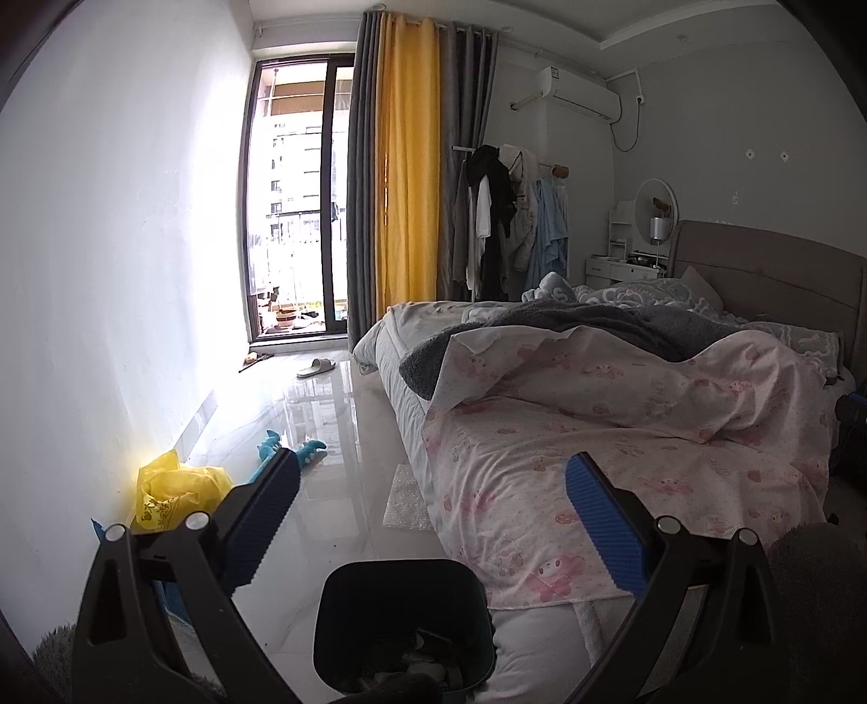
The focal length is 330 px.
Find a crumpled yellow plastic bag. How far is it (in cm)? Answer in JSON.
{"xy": [174, 490], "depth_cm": 66.0}
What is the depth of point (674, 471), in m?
0.346
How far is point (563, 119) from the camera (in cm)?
211.9
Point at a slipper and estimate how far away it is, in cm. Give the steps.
Location: (317, 367)
Opposite edges: (297, 372), (334, 361)
Apparent size = √((334 − 297)² + (372 − 361)²) = 39 px
Actual size ≈ 23.0 cm
Distance from the camera = focal length × actual size ÷ apparent size = 330 × 23.0 ÷ 39 = 194.6 cm
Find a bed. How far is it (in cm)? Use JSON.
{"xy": [623, 412], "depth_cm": 48.6}
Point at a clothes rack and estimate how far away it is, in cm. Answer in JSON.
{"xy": [510, 217], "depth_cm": 199.0}
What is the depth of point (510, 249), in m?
2.304
